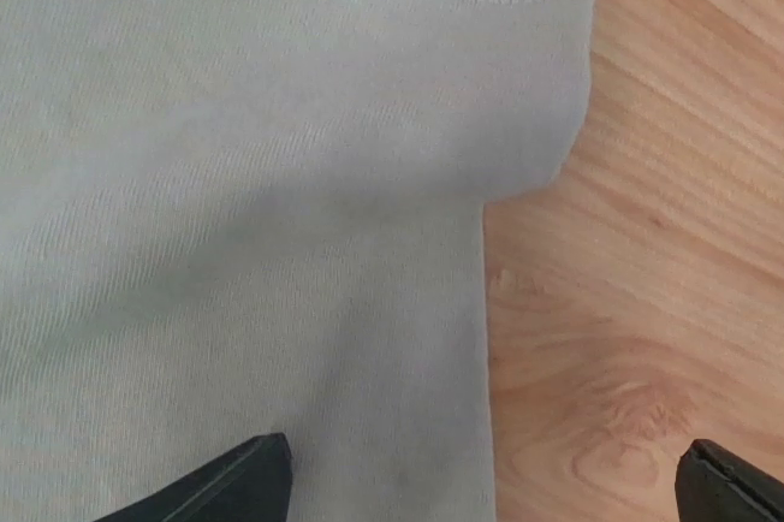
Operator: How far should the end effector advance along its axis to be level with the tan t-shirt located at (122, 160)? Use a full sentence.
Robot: Ignoring sideways offset, the tan t-shirt located at (122, 160) is ahead of the fingertips along the gripper's pointing direction by 32 mm.
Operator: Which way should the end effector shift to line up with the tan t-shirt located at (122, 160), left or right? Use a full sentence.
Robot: To bring the tool in line with the tan t-shirt located at (122, 160), nudge it left.
